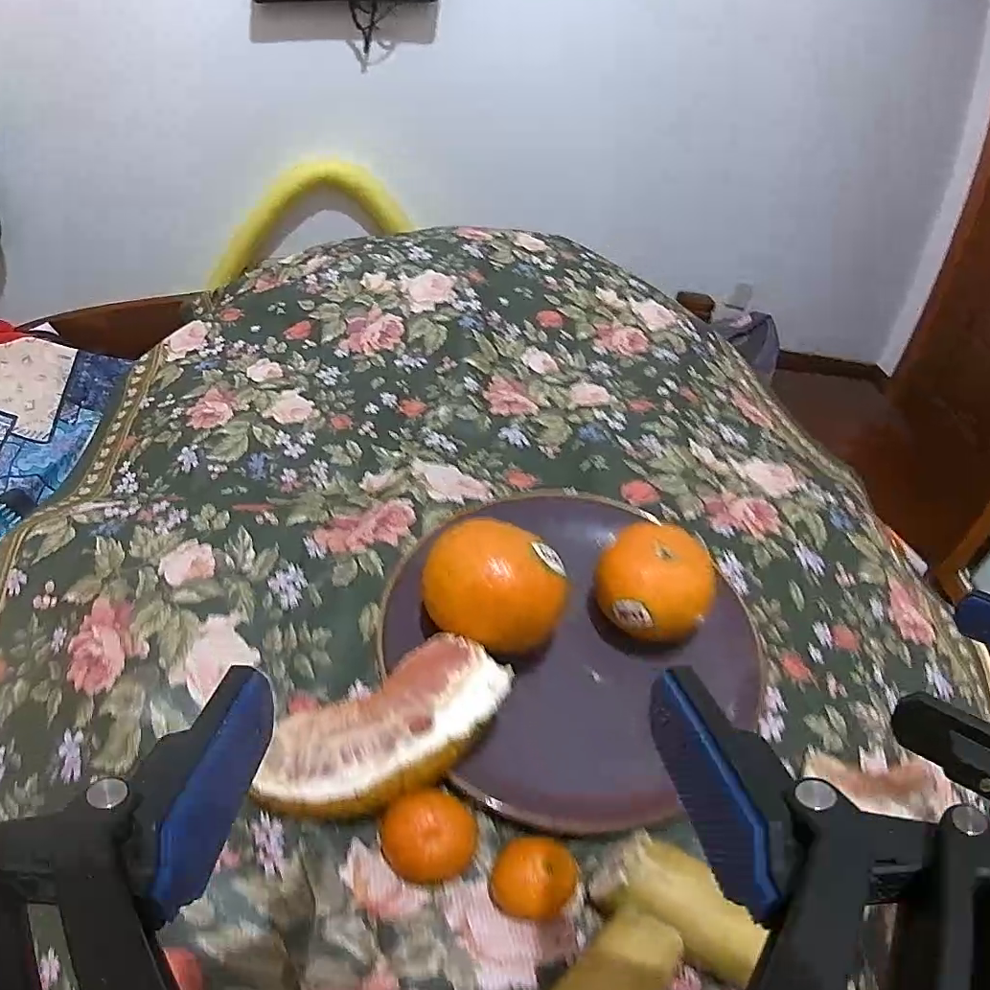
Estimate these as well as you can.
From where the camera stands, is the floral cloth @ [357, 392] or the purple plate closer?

Pretty sure it's the purple plate.

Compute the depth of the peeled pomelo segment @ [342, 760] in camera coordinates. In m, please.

Its depth is about 0.205 m.

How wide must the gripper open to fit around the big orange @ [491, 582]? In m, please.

roughly 0.064 m

